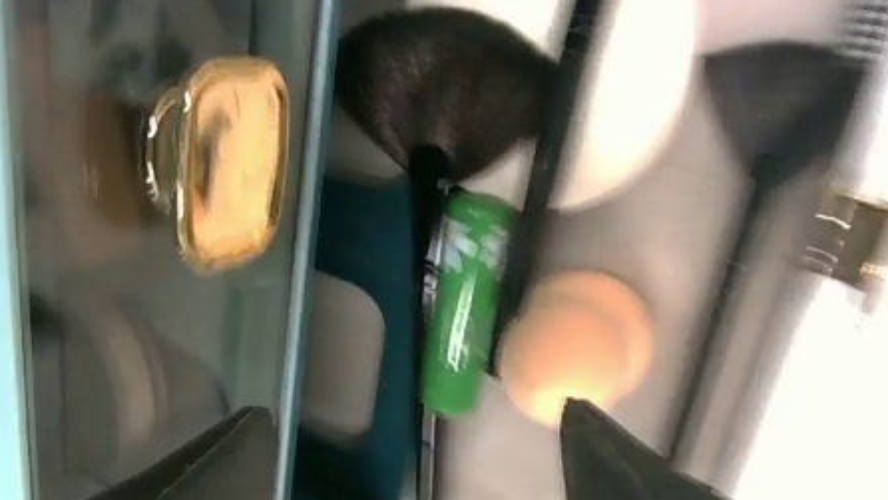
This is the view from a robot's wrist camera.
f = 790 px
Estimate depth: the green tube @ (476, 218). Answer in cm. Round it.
I'd say 23 centimeters.
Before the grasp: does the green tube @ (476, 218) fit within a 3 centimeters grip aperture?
Yes
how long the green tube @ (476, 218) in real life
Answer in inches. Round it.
About 3 inches.
